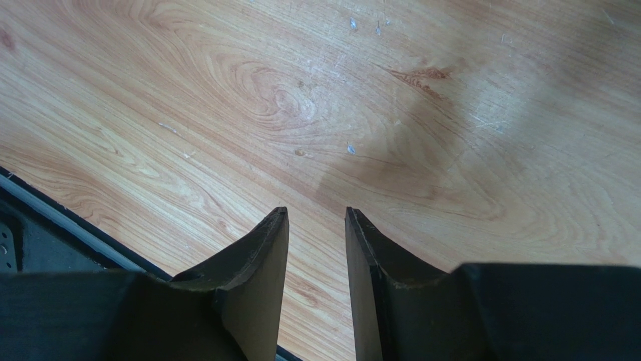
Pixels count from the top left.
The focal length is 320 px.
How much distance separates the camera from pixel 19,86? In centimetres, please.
Approximately 22.2 centimetres
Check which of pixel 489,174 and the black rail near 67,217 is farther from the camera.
The black rail near 67,217
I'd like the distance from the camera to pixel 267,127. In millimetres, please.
Approximately 167 millimetres
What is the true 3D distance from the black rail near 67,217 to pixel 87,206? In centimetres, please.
Approximately 4.0 centimetres
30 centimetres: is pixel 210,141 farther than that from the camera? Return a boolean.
False
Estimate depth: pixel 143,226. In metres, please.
Approximately 0.233 metres
